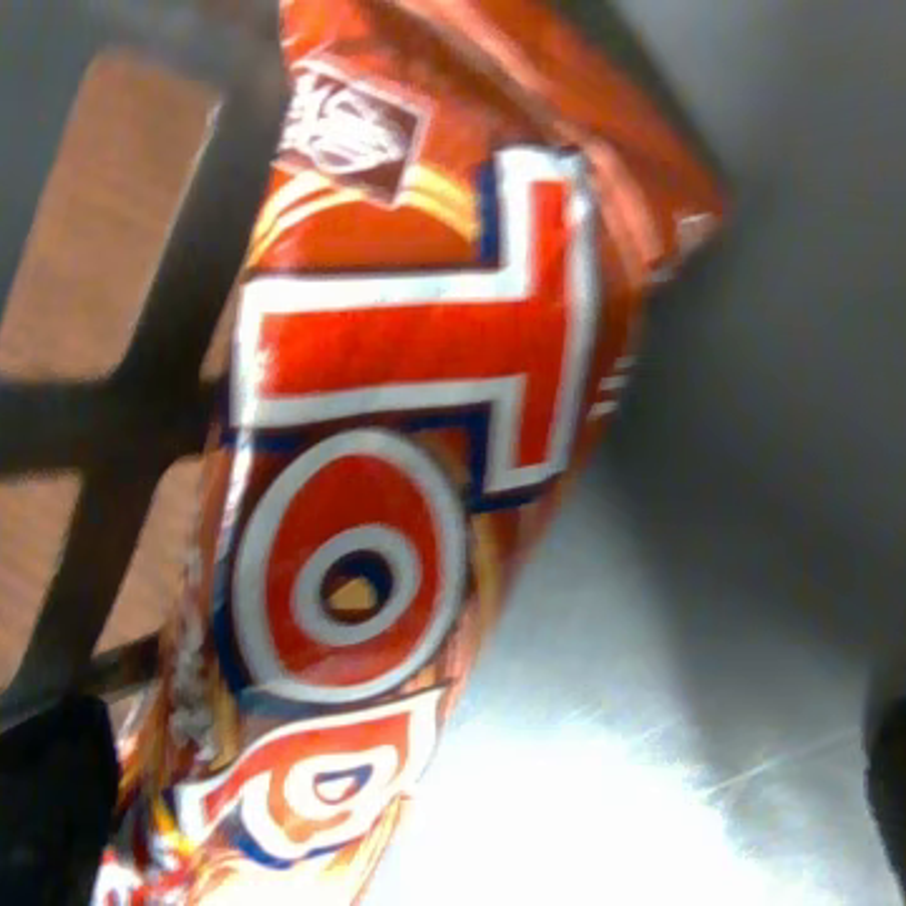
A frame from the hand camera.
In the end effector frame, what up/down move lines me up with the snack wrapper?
up 6.0 centimetres

